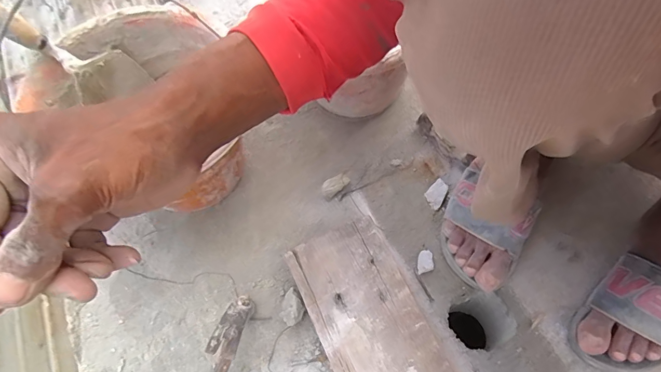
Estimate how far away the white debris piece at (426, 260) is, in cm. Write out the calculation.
Endpoints: (424, 249), (424, 274)
True size: about 3.3 cm
Size in pixels = 274 - 249 = 25 px
Focal length: about 400 px
Depth = focal length * true size / size in pixels = 400 * 3.3 / 25 = 52.8 cm
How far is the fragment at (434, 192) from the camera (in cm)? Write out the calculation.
Endpoints: (447, 184), (428, 204)
True size: about 3.9 cm
Size in pixels = sqrt((447 - 428)^2 + (204 - 184)^2) = 28 px
Depth = focal length * true size / size in pixels = 400 * 3.9 / 28 = 55.7 cm
